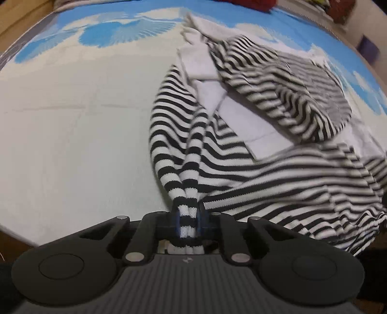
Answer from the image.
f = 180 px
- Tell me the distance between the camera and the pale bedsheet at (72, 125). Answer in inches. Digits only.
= 8.8
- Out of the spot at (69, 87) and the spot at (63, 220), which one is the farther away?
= spot at (69, 87)
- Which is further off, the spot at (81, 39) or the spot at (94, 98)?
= spot at (81, 39)
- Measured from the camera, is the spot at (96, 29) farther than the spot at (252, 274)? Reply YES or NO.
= YES.
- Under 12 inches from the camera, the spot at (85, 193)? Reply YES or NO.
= YES.
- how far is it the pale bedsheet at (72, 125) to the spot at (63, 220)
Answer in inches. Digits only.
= 5.4
